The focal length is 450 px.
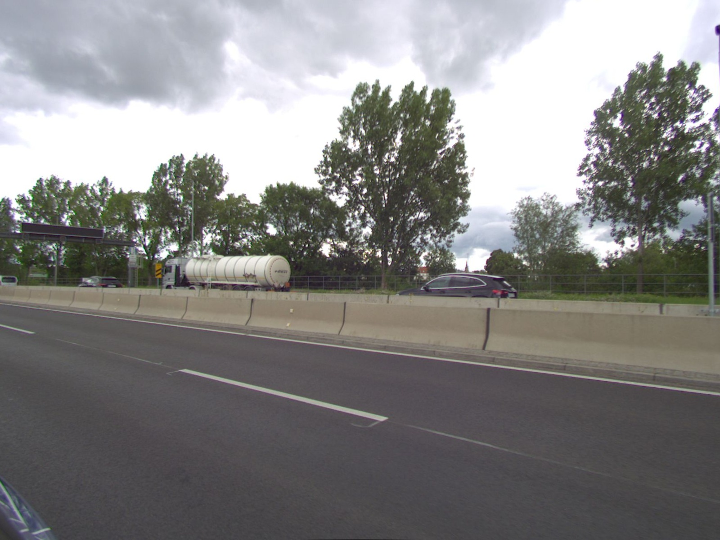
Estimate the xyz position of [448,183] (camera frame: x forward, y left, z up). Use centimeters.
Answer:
(3641, -717, 681)

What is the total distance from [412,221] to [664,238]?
1751 centimetres

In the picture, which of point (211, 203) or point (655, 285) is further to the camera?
point (211, 203)

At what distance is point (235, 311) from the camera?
13.0 meters

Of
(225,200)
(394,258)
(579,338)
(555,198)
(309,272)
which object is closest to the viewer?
(579,338)

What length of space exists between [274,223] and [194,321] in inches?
1271

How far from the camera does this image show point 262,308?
12.2 m

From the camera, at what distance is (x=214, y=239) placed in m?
57.3

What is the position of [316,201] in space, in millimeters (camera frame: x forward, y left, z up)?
(49055, 4736, 7267)

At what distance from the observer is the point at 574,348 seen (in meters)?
7.01

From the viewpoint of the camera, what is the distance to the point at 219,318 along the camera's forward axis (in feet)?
43.6

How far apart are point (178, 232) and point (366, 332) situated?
182 feet

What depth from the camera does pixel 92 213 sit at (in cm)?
7270

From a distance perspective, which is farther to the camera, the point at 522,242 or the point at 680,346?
the point at 522,242

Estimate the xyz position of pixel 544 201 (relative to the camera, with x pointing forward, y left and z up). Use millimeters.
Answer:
(35147, -14469, 5209)

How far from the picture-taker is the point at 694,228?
1124 inches

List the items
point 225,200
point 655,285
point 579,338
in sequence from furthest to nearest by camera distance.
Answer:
point 225,200
point 655,285
point 579,338

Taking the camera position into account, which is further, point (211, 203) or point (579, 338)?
point (211, 203)

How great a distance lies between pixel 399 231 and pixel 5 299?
28.1m

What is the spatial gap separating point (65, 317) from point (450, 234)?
96.9ft

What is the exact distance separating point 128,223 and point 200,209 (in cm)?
1677

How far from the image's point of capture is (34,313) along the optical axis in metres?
18.8

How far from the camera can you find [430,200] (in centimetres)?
3561
